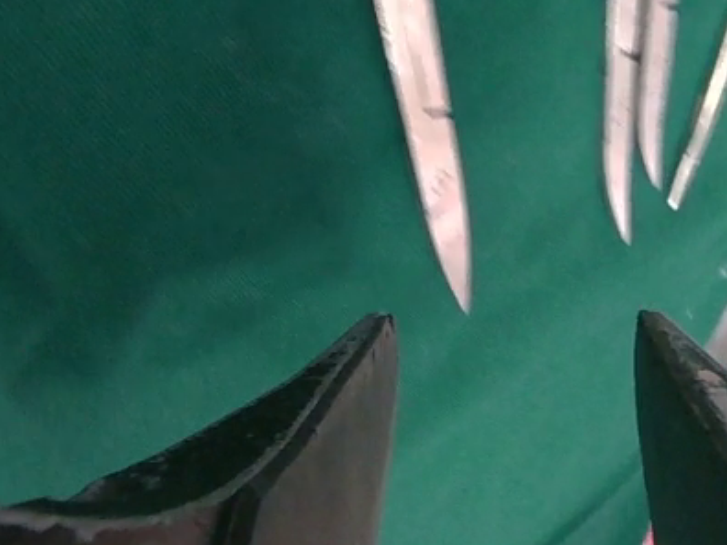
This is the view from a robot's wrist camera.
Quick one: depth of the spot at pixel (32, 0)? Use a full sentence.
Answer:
The spot at pixel (32, 0) appears at a camera distance of 9.8 cm.
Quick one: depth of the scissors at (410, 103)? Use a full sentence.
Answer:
The scissors at (410, 103) appears at a camera distance of 14.7 cm.
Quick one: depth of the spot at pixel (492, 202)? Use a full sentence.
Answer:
The spot at pixel (492, 202) appears at a camera distance of 18.3 cm.
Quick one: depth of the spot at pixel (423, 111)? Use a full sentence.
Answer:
The spot at pixel (423, 111) appears at a camera distance of 14.9 cm.
